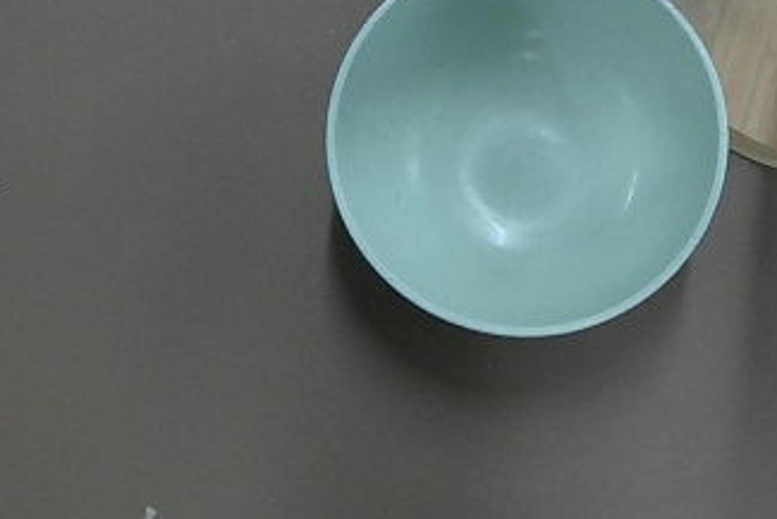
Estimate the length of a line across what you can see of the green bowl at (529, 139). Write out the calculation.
True span ~ 13.3 cm
Opposite edges: (328, 139), (725, 139)
Apparent span = 725 - 328 = 397 px
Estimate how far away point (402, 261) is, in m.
0.375
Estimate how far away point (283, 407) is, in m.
0.412
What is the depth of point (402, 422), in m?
0.411
